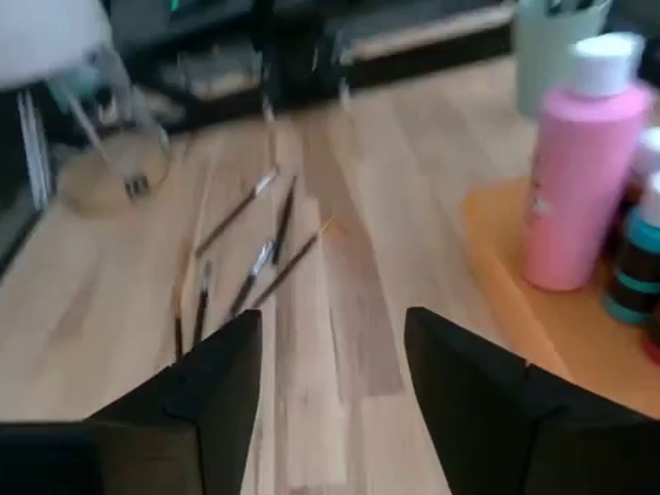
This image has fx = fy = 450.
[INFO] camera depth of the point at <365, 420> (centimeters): 28.2
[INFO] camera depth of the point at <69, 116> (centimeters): 61.6
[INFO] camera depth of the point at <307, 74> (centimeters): 59.7
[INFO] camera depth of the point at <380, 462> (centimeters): 26.2
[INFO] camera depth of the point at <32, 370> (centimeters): 36.2
